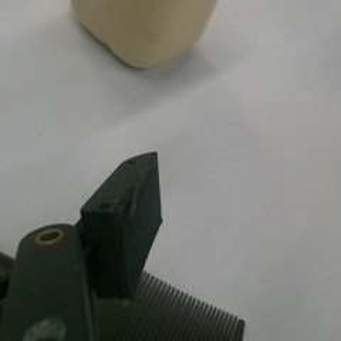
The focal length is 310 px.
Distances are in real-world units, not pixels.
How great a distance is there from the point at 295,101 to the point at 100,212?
0.255 m

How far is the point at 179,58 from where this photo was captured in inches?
10.33

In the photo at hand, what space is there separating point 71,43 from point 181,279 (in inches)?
7.26

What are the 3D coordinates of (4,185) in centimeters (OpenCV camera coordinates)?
(-8.7, 0.8, 18.1)

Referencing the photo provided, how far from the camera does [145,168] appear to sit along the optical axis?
95mm

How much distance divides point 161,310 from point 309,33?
0.337 m

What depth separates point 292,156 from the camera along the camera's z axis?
9.58 inches

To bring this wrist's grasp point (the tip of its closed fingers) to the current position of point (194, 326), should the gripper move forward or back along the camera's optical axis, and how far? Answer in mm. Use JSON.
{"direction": "forward", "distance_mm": 59}

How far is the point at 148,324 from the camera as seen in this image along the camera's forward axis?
0.163 meters

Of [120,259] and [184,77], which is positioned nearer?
[120,259]

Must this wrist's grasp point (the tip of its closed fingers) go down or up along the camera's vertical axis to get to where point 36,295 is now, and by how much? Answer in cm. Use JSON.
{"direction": "down", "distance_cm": 2.0}

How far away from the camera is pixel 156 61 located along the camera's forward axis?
23.1cm

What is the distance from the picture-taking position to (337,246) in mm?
214

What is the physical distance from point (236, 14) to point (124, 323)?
30.2 cm

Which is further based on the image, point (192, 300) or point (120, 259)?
point (192, 300)

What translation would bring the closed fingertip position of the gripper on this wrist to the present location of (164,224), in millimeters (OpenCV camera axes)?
(-32, 31, 84)

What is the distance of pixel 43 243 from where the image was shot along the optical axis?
0.073m

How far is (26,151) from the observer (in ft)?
0.634

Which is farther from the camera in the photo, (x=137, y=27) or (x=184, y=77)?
(x=184, y=77)

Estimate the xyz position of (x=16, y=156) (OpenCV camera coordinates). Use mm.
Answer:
(-86, -8, 190)

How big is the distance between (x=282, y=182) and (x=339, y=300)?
0.301 feet

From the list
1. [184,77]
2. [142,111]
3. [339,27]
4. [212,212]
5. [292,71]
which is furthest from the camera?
[339,27]

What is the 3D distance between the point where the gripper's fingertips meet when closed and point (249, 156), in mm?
129

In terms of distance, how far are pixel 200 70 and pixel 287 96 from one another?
0.087 meters

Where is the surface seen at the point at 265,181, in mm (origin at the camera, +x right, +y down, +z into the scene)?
(71, 8, 225)

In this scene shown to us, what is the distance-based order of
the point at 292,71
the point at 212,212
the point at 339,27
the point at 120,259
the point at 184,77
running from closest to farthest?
the point at 120,259 < the point at 212,212 < the point at 184,77 < the point at 292,71 < the point at 339,27

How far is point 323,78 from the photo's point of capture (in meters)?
0.307
